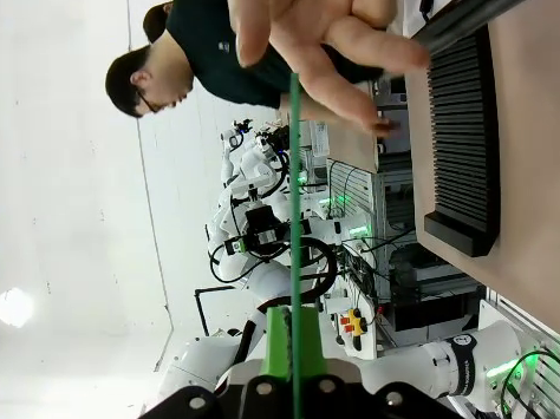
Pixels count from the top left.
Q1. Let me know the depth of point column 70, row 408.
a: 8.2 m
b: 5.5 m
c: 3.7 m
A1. c

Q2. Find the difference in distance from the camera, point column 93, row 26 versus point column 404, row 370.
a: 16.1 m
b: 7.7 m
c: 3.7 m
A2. c

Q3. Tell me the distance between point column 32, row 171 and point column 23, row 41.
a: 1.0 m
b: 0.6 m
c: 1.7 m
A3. c

